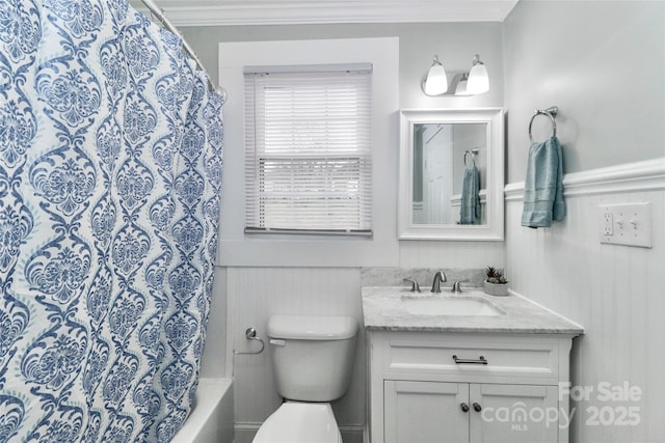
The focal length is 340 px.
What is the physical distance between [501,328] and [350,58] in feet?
4.98

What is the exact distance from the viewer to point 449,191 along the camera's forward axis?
1811mm

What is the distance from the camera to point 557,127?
135 centimetres

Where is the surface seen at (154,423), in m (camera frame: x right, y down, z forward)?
(-0.70, 0.80, 1.32)

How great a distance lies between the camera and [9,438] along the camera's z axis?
69cm

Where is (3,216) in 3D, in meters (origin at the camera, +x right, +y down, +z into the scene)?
(-0.66, -0.01, 0.68)

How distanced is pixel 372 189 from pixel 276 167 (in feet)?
1.79

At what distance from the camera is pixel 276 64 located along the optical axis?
1.86 meters

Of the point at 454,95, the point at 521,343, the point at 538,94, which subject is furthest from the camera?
the point at 454,95

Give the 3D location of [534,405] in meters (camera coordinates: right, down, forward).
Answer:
(0.74, 0.67, 1.23)

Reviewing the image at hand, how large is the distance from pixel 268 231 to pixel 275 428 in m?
0.94

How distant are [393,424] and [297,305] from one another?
2.60ft

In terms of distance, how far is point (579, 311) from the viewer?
4.00ft

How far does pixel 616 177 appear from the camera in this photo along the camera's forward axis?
3.38 feet

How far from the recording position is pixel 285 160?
1.87m

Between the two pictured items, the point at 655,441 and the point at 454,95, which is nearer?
the point at 655,441

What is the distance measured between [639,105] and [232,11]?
1.88 m

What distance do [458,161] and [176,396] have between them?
67.9 inches

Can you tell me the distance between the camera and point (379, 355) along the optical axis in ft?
4.18

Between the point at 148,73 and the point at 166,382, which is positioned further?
the point at 166,382

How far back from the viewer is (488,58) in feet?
6.00

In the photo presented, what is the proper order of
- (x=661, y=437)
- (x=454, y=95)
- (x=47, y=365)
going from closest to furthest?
(x=47, y=365)
(x=661, y=437)
(x=454, y=95)
